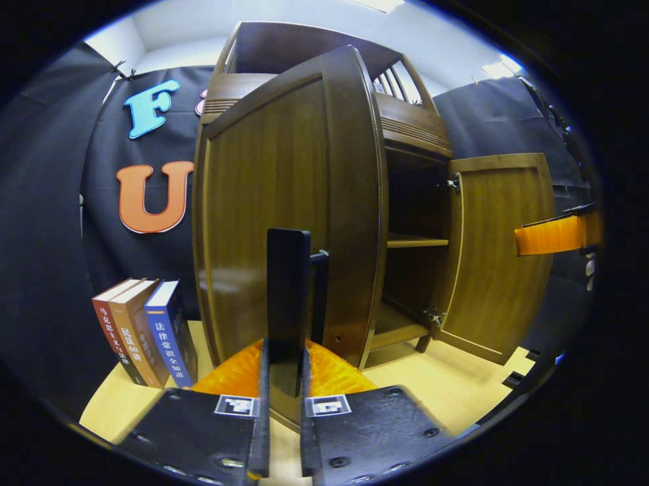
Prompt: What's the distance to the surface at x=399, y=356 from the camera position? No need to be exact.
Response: 0.51 m or so.

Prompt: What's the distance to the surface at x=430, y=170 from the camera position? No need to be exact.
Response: 0.49 m or so.

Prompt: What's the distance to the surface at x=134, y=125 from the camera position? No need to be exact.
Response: 0.47 m or so.

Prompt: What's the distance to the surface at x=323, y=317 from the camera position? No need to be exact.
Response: 0.14 m or so.

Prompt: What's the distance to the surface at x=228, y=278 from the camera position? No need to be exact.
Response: 0.23 m or so.

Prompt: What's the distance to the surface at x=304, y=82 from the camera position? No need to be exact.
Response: 0.13 m or so.

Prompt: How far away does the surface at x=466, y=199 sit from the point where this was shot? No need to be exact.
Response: Roughly 0.40 m.

